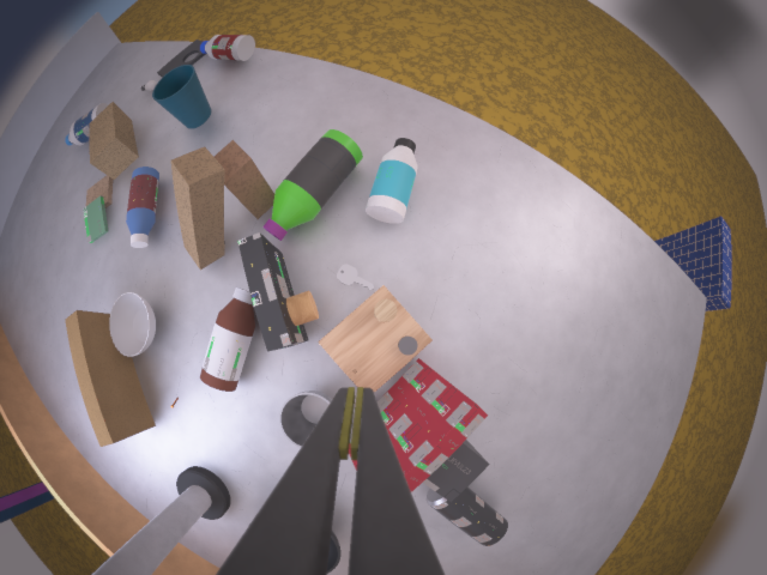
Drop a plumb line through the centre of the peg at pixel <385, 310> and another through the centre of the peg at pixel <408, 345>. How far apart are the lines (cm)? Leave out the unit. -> 4.9
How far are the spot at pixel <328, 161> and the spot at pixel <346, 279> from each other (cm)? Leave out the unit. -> 15.1
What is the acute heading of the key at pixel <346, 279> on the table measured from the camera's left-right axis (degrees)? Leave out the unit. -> 27
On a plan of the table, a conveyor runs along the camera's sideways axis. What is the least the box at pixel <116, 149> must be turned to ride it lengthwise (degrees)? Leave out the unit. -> 56
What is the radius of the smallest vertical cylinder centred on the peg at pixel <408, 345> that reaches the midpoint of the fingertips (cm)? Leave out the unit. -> 5.1
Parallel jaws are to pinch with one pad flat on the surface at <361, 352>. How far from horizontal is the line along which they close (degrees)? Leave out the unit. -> 90
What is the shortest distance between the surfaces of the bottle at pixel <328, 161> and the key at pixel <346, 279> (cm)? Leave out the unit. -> 7.1
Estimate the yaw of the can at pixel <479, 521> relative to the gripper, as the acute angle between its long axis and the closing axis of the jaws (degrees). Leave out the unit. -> 49
